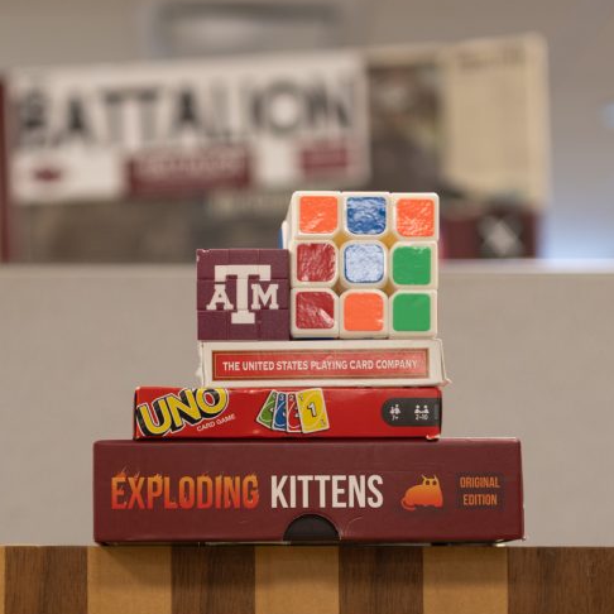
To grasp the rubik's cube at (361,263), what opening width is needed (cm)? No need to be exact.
6
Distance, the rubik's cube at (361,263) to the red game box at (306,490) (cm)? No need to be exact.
9
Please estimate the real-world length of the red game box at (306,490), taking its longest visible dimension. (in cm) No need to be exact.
16
